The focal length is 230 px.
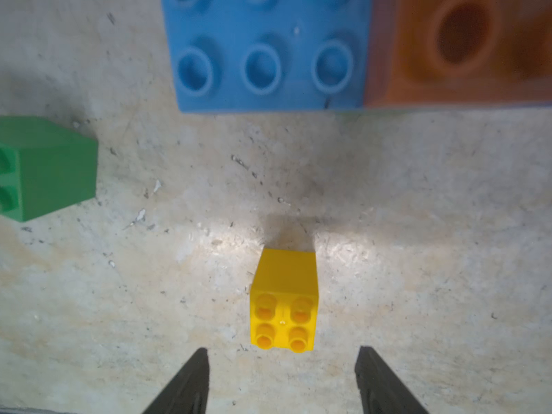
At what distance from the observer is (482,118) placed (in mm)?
107

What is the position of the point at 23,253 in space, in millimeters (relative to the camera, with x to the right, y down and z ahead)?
(-175, 30, 168)

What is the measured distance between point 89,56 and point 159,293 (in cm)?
13.3

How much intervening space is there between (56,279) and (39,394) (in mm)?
143

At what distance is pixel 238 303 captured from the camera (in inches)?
6.26

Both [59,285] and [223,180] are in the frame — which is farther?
[59,285]

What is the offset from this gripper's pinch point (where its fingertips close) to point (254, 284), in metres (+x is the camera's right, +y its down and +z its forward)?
(-0.015, -0.021, 0.019)

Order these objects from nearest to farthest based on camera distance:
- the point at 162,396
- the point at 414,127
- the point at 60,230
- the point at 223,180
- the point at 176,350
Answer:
the point at 162,396, the point at 414,127, the point at 223,180, the point at 60,230, the point at 176,350

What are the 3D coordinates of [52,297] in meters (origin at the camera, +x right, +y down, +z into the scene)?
(-0.166, 0.063, 0.178)

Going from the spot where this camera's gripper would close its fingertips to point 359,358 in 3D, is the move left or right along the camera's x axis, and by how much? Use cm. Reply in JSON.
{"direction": "right", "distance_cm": 2.7}

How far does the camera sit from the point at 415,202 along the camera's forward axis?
123 mm

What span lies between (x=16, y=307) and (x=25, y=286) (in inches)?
1.02

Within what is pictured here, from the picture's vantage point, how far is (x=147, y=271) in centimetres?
16.0

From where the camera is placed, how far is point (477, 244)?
12.5cm

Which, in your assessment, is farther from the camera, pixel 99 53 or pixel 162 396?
pixel 99 53

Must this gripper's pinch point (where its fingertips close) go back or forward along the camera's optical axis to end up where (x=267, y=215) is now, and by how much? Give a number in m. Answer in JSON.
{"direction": "forward", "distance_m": 0.044}

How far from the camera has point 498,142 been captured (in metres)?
0.109

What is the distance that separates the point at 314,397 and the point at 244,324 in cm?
8.6

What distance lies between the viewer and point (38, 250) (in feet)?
0.544

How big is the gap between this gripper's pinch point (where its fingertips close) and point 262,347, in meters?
0.024

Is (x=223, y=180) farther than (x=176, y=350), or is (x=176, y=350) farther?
(x=176, y=350)

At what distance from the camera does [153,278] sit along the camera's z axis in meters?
0.161

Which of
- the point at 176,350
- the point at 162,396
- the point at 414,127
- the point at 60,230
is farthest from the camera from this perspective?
the point at 176,350

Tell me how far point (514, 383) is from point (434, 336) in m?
0.074

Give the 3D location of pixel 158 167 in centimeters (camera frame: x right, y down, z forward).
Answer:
(-6.6, -2.0, 13.6)

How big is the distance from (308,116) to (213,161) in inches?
2.19

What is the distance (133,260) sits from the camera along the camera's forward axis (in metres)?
0.158
